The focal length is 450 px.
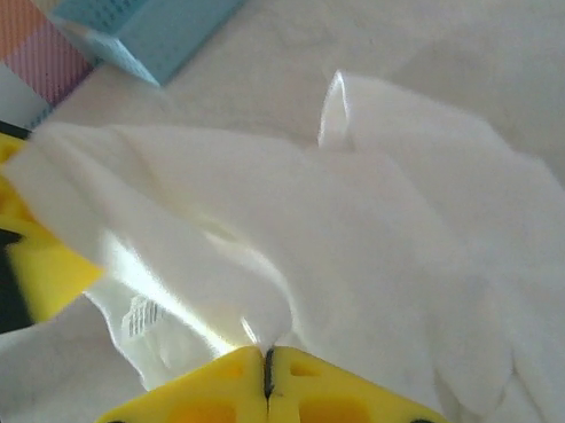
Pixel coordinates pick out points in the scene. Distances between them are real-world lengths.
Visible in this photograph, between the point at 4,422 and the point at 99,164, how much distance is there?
353mm

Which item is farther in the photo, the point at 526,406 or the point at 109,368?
the point at 109,368

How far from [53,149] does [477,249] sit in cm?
24.3

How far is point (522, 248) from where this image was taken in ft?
0.91

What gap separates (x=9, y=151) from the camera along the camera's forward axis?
0.448ft

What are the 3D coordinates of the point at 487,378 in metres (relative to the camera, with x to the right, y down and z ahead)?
(0.105, 0.086, 0.237)

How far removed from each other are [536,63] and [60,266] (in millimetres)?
361

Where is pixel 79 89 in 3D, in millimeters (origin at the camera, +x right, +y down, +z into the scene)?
(-283, -169, 609)

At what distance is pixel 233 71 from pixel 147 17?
0.349 feet

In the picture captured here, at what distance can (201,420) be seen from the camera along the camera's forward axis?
73 millimetres

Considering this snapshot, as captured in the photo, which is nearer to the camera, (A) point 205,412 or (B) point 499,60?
(A) point 205,412

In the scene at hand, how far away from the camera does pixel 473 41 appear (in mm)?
379

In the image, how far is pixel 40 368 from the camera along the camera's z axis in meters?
0.38

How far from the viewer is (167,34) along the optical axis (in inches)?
19.48

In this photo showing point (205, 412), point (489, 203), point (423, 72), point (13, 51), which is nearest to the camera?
point (205, 412)

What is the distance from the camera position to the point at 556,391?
23.1 centimetres

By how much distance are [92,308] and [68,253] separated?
0.30 meters

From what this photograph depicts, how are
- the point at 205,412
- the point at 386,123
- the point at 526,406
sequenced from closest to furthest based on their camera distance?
the point at 205,412, the point at 526,406, the point at 386,123

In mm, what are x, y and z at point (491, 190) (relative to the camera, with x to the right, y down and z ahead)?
(137, -14, 302)

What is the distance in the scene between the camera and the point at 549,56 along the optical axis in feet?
1.13

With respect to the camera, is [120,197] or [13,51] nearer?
[120,197]

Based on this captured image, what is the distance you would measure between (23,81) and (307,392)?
69.1 cm

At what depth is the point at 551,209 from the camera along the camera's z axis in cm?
28.6
